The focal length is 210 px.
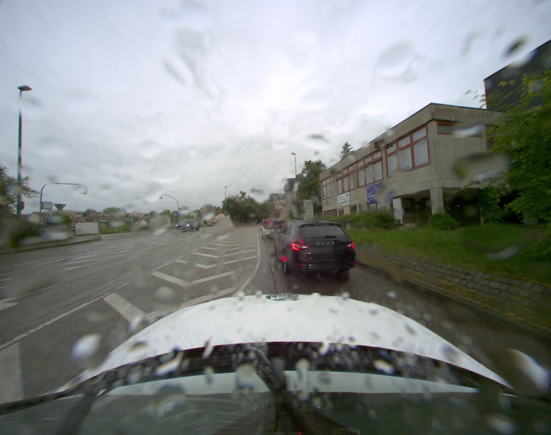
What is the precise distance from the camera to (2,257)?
32.3ft

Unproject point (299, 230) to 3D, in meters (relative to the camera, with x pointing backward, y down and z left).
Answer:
(-4.62, 0.31, -0.46)

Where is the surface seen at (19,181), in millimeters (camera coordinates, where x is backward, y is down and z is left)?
(-14462, -2419, 18250)

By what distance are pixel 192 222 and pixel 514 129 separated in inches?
1212

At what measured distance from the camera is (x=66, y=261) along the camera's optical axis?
8.49 m

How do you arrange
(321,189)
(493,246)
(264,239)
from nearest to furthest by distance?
(493,246)
(264,239)
(321,189)

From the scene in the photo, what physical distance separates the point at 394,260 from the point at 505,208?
2.66 metres

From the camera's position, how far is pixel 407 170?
13.9 metres

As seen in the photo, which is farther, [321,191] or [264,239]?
[321,191]

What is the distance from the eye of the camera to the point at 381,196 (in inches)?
643

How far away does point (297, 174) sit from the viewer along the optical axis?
31.6 metres

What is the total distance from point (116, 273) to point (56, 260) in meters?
5.25

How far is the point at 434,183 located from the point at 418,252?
30.0 ft

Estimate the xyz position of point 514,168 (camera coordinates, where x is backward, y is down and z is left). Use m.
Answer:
(-3.74, -0.86, -4.25)

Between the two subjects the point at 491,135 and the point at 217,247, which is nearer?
the point at 491,135

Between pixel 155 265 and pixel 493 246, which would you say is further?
pixel 155 265

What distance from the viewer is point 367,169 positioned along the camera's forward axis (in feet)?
59.8

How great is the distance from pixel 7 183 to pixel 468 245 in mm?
22028

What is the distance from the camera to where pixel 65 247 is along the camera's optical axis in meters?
13.5

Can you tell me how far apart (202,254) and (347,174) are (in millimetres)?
16565

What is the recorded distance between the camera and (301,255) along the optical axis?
4.59 m

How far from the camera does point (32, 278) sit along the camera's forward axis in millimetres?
5838

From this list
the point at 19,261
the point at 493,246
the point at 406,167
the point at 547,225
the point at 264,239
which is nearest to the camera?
the point at 547,225
